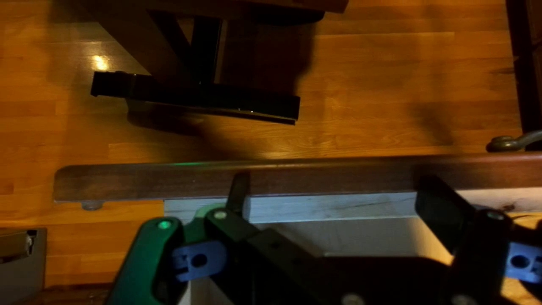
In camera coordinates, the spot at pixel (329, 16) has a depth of 43 inches.
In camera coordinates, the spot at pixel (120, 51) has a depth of 42 inches.
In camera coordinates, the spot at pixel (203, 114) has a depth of 41 inches.
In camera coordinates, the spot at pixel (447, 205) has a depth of 5 inches.
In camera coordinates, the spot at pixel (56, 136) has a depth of 40 inches.
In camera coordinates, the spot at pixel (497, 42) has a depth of 43 inches.
